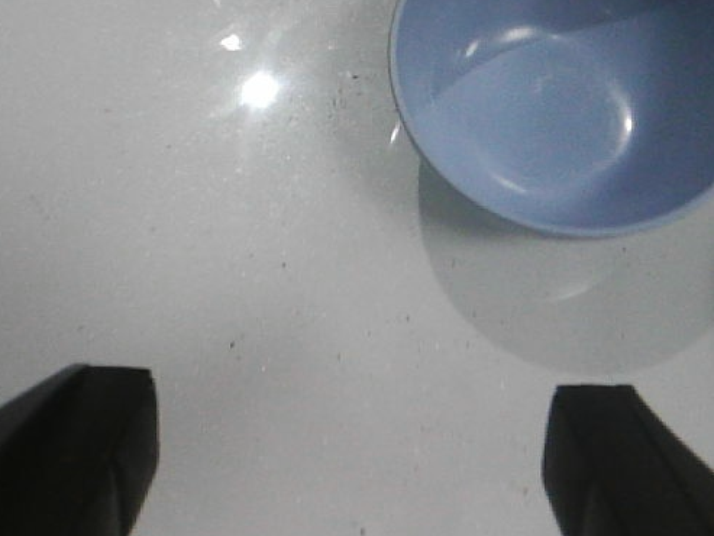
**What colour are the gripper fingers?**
Black

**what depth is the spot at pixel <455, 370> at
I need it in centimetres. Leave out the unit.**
28.4

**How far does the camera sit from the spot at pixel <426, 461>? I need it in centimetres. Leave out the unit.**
27.5

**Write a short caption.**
An empty bowl rests on a speckled, glossy surface in front of a robot gripper.

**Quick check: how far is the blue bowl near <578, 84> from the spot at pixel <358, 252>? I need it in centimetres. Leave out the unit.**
12.2

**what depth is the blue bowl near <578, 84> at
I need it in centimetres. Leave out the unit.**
31.0

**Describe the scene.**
A blue bowl sits at the upper right on a pale, shiny surface marked with small dark specks. Two dark gripper fingers show at the bottom corners, and a bright light reflects off the surface at the upper left.

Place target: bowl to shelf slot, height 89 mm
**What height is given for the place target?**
89 mm

